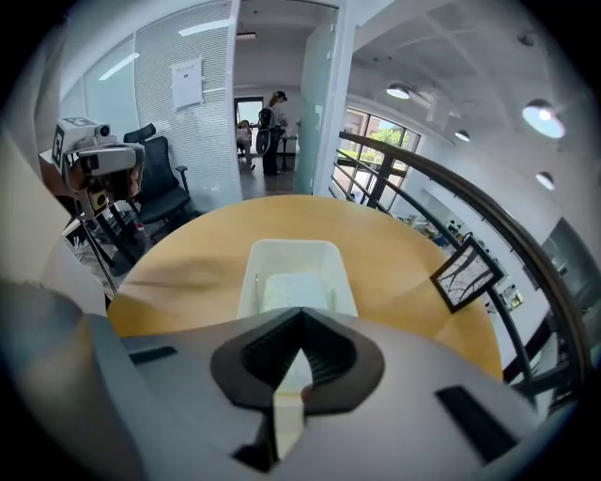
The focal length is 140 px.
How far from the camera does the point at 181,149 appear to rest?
1013mm

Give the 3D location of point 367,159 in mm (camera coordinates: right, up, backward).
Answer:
(2195, 2630, -4072)

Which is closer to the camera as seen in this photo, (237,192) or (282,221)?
(282,221)

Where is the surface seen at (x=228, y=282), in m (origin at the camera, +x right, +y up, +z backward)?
(-0.132, -0.079, -0.237)

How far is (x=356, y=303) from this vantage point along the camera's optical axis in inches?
9.32

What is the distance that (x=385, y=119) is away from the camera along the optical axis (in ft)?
10.16

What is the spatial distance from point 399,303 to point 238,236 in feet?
1.24

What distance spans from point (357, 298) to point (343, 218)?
0.828 feet

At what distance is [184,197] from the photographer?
989 millimetres

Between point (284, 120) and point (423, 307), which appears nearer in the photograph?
point (423, 307)

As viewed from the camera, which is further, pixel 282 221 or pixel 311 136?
pixel 311 136

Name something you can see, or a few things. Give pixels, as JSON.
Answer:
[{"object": "packet", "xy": [294, 287]}]

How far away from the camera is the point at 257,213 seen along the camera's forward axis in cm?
39.3

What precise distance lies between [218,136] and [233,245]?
1323 mm

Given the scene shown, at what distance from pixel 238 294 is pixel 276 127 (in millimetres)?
2672

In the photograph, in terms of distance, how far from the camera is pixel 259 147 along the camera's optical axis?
2171 millimetres

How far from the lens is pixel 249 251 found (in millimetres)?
292

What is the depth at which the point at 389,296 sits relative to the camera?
0.25 metres
